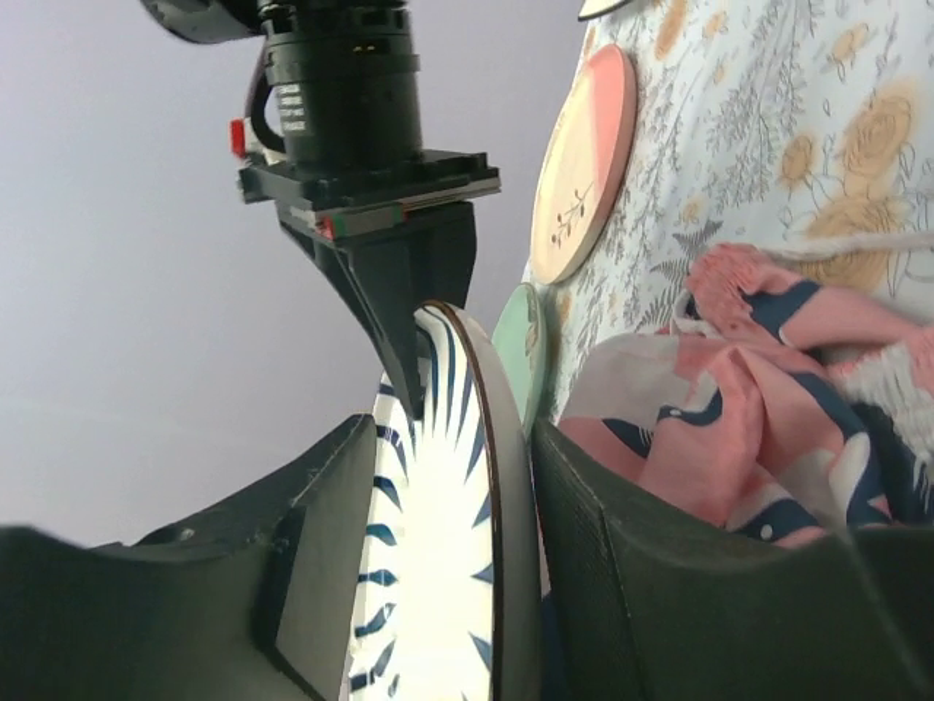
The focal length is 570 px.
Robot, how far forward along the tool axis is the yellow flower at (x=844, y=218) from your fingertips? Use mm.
Approx. 93 mm.

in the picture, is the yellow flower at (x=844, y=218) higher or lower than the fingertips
Higher.

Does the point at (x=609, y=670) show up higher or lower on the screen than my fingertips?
Lower.

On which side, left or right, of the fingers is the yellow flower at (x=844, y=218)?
Right.

